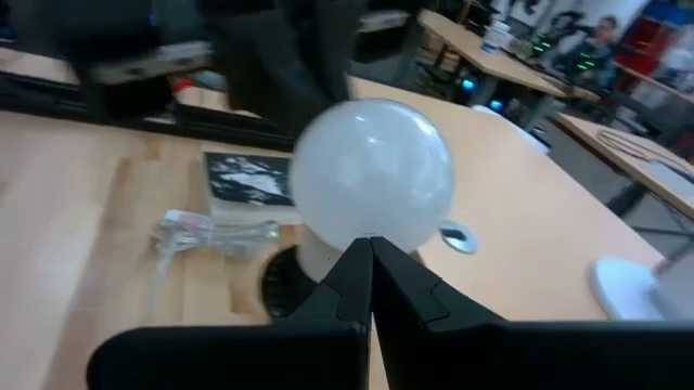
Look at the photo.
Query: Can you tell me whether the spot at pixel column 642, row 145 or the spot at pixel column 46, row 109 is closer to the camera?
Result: The spot at pixel column 46, row 109
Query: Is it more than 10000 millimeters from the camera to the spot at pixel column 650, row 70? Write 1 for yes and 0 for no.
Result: 0
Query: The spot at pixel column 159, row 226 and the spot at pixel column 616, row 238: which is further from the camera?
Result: The spot at pixel column 616, row 238
